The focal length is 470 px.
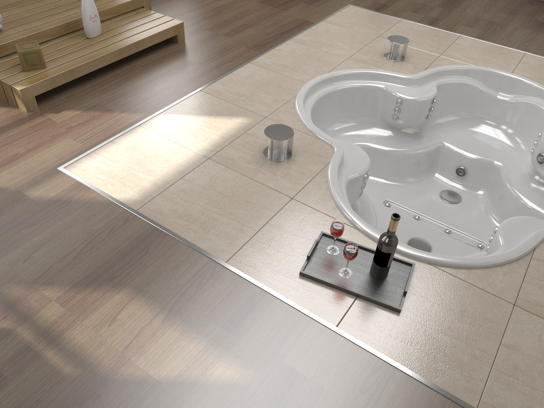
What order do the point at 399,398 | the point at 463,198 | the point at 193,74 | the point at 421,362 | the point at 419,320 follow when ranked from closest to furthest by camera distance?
the point at 399,398
the point at 421,362
the point at 419,320
the point at 193,74
the point at 463,198

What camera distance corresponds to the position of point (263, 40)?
11.5 ft

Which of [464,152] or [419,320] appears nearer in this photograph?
[419,320]

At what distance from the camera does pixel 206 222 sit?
2.03 meters

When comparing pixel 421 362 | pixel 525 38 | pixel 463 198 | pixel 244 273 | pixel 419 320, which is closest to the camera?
pixel 421 362

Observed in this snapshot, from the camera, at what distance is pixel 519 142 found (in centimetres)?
326

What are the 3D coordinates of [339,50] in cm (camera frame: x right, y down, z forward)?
(49, -112, 343)

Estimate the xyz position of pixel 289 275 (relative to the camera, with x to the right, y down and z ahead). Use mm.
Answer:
(67, 278, 1832)

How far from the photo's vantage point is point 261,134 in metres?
2.56

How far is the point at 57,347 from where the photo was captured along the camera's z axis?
156cm

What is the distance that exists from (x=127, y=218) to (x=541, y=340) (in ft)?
5.48

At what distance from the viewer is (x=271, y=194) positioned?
2.19m

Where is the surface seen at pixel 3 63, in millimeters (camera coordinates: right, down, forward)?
(-1553, -813, 2725)

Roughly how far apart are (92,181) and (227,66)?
4.48ft

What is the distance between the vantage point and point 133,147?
2411mm

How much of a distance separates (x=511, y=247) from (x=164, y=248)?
150 centimetres

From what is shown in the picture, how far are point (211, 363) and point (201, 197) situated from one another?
825 mm

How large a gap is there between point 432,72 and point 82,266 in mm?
2546

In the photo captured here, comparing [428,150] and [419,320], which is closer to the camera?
[419,320]

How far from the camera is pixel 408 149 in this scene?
3221 millimetres

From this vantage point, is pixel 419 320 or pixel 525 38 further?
pixel 525 38

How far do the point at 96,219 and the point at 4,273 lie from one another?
1.32ft

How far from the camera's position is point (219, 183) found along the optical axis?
2232mm
